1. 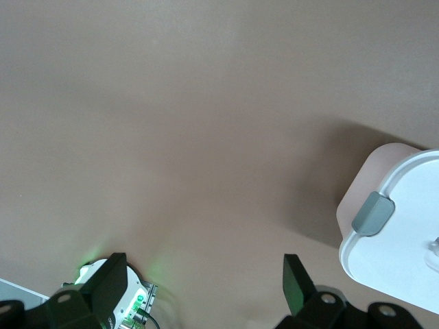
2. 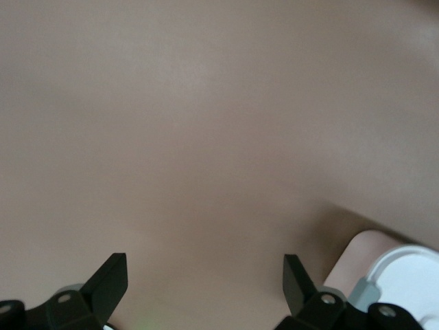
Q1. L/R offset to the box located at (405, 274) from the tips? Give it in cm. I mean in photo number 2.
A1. 30.4cm right.

